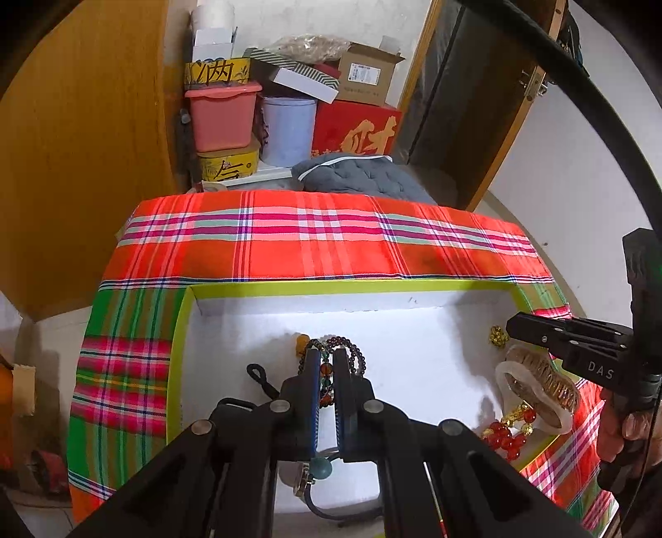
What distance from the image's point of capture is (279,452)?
0.06 meters

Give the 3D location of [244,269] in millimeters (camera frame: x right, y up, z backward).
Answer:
(-67, 16, -194)

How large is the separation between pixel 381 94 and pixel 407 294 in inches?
39.05

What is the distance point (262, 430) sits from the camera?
0.06m

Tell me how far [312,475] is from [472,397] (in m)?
0.13

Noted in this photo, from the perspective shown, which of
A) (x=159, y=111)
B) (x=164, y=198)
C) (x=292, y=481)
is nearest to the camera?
(x=292, y=481)

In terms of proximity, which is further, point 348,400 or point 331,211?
point 331,211

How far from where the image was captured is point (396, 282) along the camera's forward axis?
17.2cm

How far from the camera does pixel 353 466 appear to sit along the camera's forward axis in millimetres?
120

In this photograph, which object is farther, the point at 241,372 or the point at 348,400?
the point at 241,372

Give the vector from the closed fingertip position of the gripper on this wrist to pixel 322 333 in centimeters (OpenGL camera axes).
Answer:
(-0.4, 0.5, -3.8)

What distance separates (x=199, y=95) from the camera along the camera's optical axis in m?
0.47

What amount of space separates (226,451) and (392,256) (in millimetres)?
209

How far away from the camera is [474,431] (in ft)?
0.47

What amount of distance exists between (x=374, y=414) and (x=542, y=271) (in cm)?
39.3

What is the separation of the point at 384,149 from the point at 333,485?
1.19m

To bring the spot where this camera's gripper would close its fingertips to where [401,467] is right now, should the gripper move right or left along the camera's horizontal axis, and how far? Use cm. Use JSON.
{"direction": "right", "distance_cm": 1.8}

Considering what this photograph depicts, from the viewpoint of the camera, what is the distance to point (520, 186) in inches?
51.11

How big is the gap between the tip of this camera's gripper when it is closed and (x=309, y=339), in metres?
0.03

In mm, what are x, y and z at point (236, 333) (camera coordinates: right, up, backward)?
(-60, -29, -156)

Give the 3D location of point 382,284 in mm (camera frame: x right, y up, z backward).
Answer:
(37, 3, -171)

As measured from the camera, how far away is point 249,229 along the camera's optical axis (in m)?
0.22

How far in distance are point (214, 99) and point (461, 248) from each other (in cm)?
69.0

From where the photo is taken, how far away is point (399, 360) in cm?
16.7

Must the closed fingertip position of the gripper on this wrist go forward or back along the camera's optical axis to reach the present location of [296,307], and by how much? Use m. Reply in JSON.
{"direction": "forward", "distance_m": 0.037}

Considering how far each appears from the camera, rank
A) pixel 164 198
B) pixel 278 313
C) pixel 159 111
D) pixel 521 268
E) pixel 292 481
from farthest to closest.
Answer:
pixel 159 111 → pixel 521 268 → pixel 164 198 → pixel 278 313 → pixel 292 481
